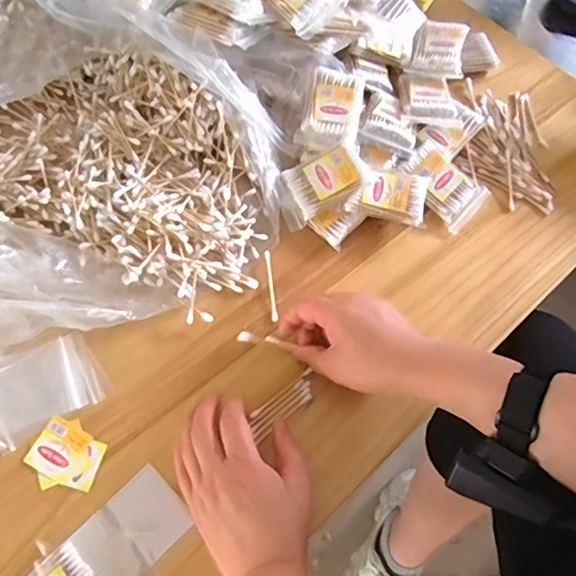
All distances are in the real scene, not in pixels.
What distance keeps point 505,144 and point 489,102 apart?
60mm

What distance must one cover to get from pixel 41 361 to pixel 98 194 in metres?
0.162

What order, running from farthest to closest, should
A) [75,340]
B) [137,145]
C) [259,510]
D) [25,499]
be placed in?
1. [137,145]
2. [75,340]
3. [25,499]
4. [259,510]

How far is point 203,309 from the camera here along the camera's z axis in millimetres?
496

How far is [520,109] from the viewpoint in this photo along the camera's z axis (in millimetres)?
628

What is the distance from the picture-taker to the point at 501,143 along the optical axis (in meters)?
0.607

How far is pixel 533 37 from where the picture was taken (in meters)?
0.855

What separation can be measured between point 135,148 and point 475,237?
0.359m

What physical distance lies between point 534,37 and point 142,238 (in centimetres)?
72.1

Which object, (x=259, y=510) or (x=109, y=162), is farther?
(x=109, y=162)

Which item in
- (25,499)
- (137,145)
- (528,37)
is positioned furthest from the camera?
(528,37)

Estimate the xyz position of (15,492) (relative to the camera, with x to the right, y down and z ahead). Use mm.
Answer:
(-218, 164, 435)

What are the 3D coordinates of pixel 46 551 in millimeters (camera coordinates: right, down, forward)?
(-187, 203, 420)

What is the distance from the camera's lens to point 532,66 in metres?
0.667

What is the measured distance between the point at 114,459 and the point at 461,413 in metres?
0.284

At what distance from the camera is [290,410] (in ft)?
1.560

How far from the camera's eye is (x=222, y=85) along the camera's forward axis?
1.656 ft

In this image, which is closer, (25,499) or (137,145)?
(25,499)

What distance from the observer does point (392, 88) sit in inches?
24.24

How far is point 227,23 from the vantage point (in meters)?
0.527

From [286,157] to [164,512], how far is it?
354 millimetres

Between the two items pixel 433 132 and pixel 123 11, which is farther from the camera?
pixel 433 132

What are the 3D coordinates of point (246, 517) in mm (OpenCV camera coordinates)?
(-30, 164, 389)
